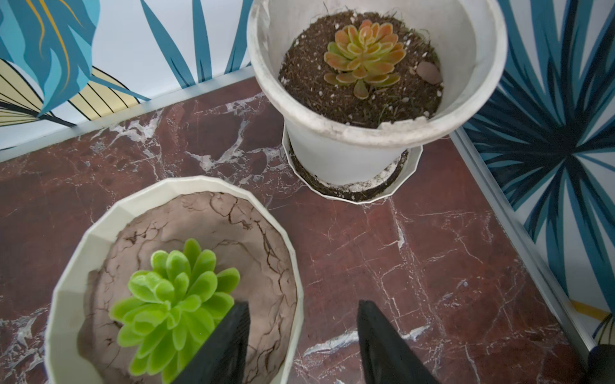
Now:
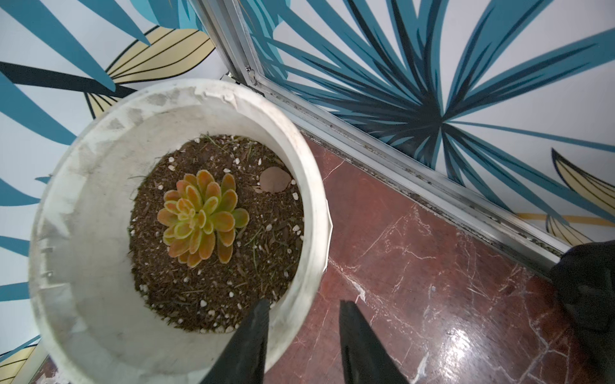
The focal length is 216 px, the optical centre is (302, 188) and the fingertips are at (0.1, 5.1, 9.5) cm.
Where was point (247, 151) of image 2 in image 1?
[418, 42]
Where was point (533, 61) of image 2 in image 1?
out of view
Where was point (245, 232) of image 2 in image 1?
[383, 92]
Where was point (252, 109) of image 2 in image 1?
out of view
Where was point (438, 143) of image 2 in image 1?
[544, 179]
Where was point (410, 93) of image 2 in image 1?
[561, 107]
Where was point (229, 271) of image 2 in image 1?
[355, 109]
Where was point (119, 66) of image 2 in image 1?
out of view
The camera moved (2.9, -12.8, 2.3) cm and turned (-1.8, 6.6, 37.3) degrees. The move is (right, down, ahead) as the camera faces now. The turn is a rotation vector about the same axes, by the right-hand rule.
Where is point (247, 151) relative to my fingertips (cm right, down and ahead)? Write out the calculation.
Match in image 1: (418, 42)
Lens distortion: small
Without the rotation = (418, 42) rotated by (1.8, -6.6, -37.3) degrees = (280, 3)
Parallax in y = 3 - 151 = -148 px
Pixels from centre = 3 - 188 = -185 px
Depth = (focal length × move down - pixels from centre × move ahead) / parallax = (216 × (-12.8) - (-185) × 2.3) / (-148) = (-2764.8 - (-425.5)) / (-148) = -2339.3 / (-148) = 15.8 cm
Right of the camera = (x - centre x) × depth / focal length = (247 - 302) × 15.8 / 216 = -4.0 cm
Down from the camera = (y - centre y) × depth / focal length = (151 - 188) × 15.8 / 216 = -2.7 cm
Offset = (right, down, depth) - fingertips = (-4.0, -2.7, 15.8) - (0.1, 5.1, 9.5) = (-4.1, -7.8, 6.3) cm
Is that point where the fingertips would close? no
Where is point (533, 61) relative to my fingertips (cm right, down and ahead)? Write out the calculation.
Match in image 1: out of view, so can't triangulate
Estimated depth ≈ 13.3 cm
Right of the camera ≈ 14.3 cm
Down from the camera ≈ -7.3 cm
Offset = (right, down, depth) - fingertips = (14.3, -7.3, 13.3) - (0.1, 5.1, 9.5) = (14.2, -12.4, 3.8) cm
Is that point where the fingertips would close? no
